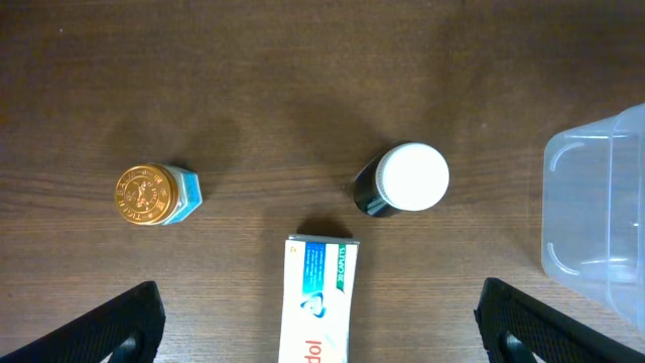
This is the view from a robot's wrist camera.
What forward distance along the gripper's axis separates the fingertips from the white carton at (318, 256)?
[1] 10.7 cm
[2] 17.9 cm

[1] 10.7 cm

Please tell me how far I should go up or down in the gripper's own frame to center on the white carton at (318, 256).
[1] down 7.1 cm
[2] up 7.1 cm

[1] down 7.1 cm

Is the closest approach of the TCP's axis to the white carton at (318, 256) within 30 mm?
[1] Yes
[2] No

[2] No

